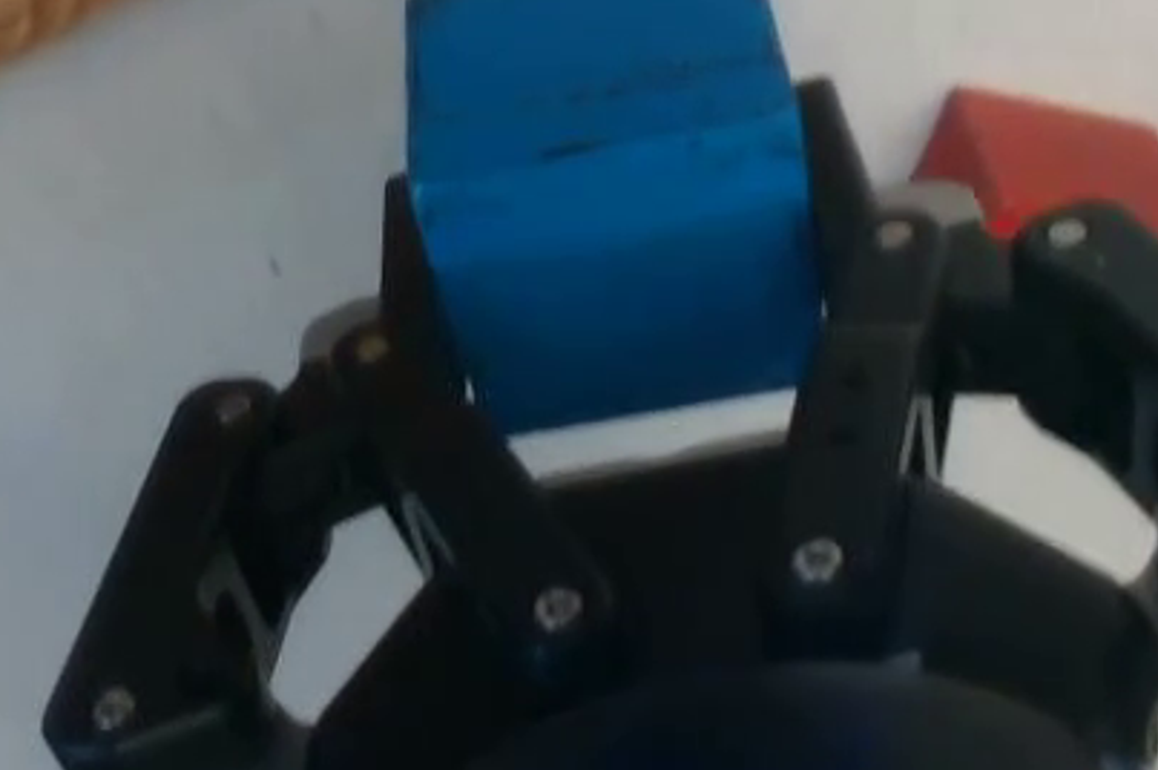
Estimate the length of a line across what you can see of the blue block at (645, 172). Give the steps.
Real size ~ 4.3 cm
Endpoints: (421, 219), (801, 140)
Size in the image = sqrt((801 - 421)**2 + (219 - 140)**2) = 388 px
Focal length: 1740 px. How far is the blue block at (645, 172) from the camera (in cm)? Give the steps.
Depth = focal length * real size / size in the image = 1740 * 4.3 / 388 = 19.3 cm
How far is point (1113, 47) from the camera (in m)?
0.402
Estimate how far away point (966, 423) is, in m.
0.475
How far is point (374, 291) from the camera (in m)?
0.451
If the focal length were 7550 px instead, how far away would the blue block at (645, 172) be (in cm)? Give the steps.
Depth = focal length * real size / size in the image = 7550 * 4.3 / 388 = 83.7 cm
